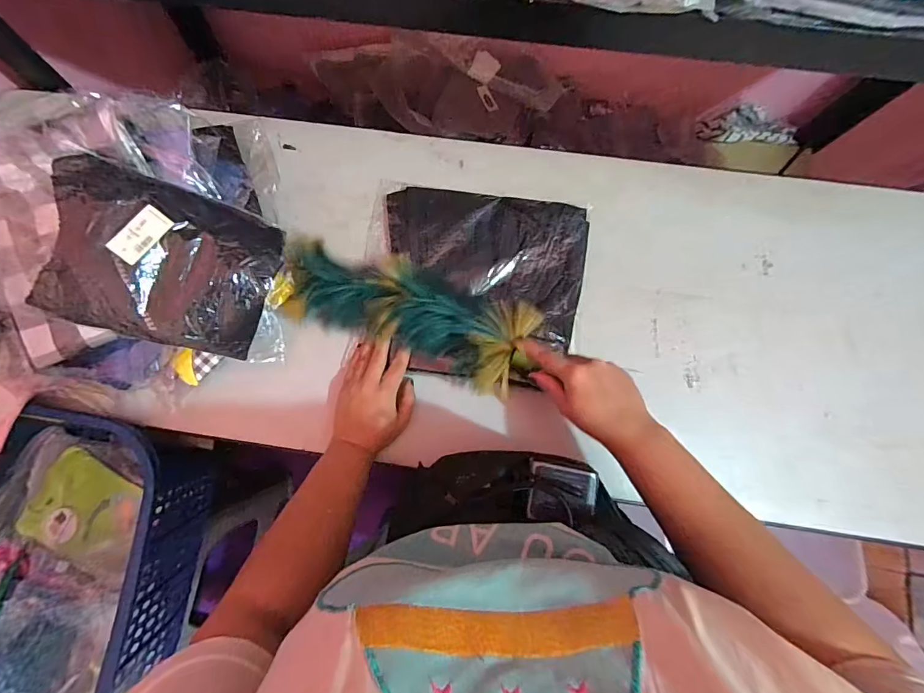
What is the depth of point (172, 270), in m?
0.468
